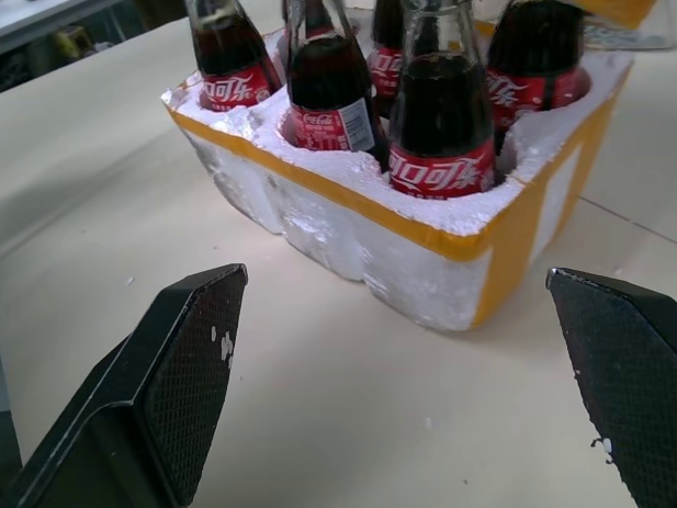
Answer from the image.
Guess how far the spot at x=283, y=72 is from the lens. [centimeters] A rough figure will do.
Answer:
32 cm
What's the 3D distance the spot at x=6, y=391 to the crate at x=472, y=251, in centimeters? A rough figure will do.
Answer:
32 cm
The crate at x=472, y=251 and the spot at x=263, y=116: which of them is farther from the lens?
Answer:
The spot at x=263, y=116
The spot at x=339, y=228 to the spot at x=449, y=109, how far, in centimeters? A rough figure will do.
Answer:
9 cm
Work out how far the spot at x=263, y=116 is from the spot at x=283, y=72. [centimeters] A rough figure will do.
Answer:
6 cm
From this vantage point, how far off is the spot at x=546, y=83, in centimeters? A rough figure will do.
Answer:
22 cm
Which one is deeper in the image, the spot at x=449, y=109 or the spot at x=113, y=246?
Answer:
The spot at x=113, y=246
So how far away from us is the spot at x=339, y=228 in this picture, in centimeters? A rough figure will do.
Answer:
24 cm
